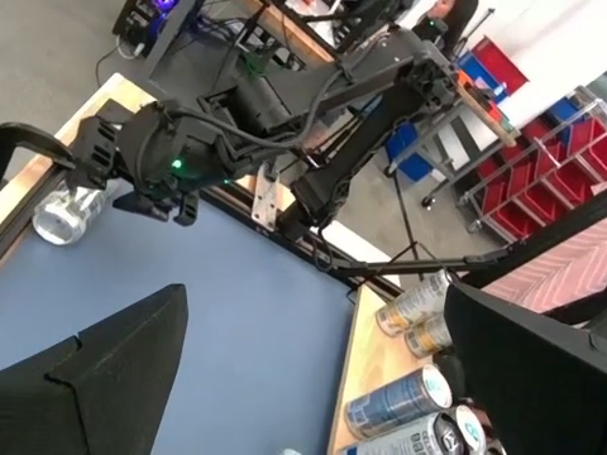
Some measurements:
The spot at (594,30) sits three hundred eight centimetres from the camera.
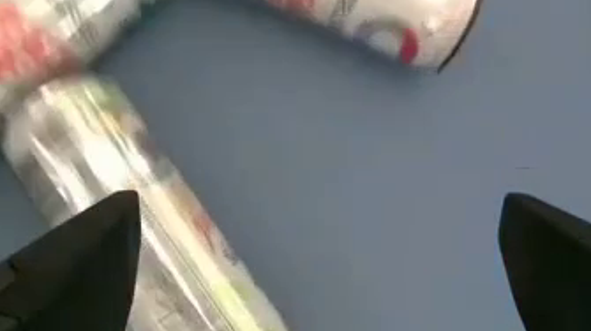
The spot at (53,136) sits twenty-two centimetres from the camera.
